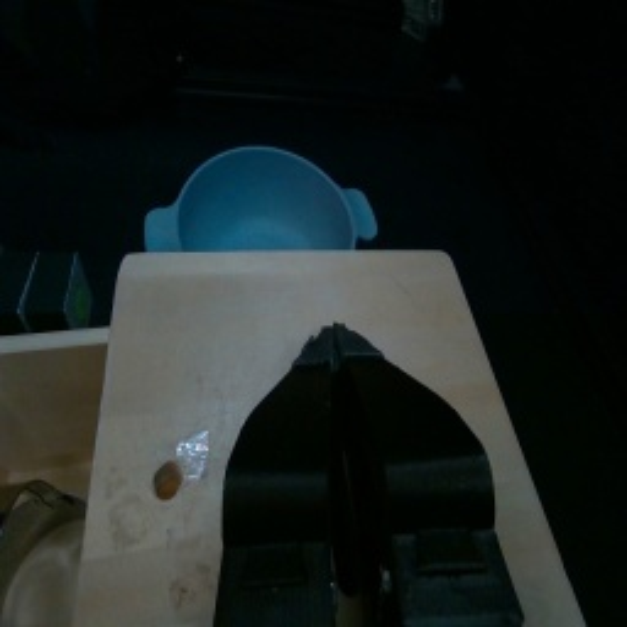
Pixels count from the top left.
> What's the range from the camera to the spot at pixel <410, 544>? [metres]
About 0.070m.
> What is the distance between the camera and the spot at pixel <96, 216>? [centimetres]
About 29.6cm.
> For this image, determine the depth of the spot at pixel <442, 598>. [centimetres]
About 6.4cm.
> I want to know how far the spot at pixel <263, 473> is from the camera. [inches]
About 2.9in.
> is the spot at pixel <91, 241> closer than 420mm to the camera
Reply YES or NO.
YES.
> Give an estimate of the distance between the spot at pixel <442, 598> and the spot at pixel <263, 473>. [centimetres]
About 3.5cm.
